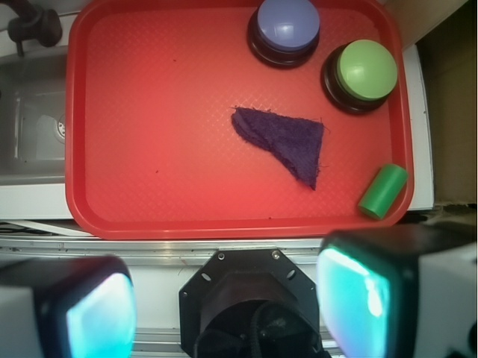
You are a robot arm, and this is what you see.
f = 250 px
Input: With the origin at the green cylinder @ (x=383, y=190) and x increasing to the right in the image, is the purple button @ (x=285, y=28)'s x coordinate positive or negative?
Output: negative
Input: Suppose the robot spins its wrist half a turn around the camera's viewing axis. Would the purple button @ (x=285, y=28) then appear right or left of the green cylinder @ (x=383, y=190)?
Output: right
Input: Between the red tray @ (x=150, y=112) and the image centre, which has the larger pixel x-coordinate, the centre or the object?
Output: the centre
